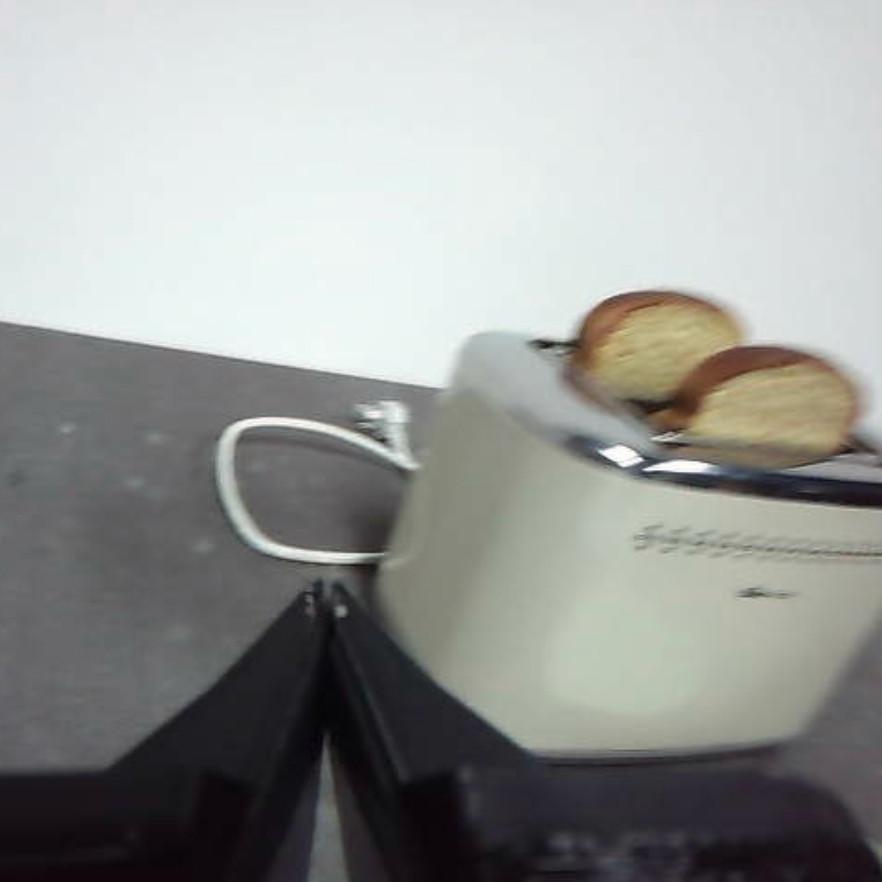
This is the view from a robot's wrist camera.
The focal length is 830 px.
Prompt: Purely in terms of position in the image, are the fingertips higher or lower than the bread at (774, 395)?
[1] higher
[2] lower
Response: [2] lower

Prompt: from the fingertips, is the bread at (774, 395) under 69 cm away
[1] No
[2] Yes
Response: [2] Yes

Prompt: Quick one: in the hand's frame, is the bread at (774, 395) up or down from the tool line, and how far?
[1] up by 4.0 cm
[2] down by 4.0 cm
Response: [2] down by 4.0 cm

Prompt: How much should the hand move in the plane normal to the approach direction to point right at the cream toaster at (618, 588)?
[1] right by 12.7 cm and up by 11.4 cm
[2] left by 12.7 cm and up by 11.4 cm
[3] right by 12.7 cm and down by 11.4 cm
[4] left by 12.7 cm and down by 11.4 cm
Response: [3] right by 12.7 cm and down by 11.4 cm

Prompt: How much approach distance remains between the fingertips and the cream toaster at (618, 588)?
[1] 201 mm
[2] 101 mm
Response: [1] 201 mm

